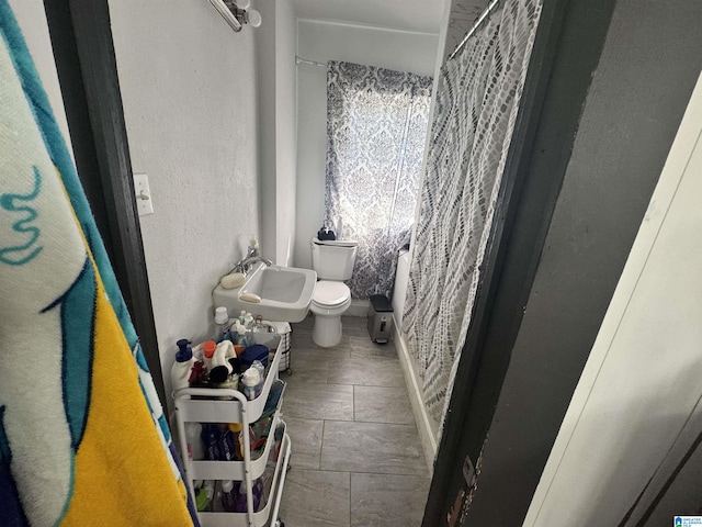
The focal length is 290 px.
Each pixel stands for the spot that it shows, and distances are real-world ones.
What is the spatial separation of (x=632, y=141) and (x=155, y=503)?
0.69m

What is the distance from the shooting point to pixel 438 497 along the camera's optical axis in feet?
2.13

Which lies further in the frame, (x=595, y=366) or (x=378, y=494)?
(x=378, y=494)

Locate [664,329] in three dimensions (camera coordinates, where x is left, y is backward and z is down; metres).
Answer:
(-0.51, -0.48, 0.11)

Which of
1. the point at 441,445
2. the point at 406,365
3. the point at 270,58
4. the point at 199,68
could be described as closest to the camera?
the point at 441,445

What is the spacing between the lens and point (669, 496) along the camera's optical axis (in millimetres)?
607

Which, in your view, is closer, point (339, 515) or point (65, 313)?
point (65, 313)

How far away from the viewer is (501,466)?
0.51 m

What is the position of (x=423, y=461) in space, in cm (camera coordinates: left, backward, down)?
(-37, -150, 101)

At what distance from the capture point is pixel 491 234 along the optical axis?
49cm

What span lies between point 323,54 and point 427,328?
2.12 m

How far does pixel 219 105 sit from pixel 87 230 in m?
1.08

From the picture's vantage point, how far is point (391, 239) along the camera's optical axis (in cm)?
259

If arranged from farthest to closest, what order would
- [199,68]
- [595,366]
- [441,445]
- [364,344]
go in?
[364,344], [199,68], [441,445], [595,366]

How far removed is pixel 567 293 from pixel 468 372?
8.5 inches

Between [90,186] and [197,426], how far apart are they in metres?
0.81

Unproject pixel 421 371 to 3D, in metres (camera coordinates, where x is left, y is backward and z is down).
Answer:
(-0.41, -1.71, 0.63)

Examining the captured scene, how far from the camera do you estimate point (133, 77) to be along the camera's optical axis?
27.8 inches

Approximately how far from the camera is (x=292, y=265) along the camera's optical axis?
270 cm

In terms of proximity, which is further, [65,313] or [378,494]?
[378,494]

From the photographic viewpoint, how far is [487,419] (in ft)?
1.61

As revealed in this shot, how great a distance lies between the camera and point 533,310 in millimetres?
414

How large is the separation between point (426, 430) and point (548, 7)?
1.69 metres
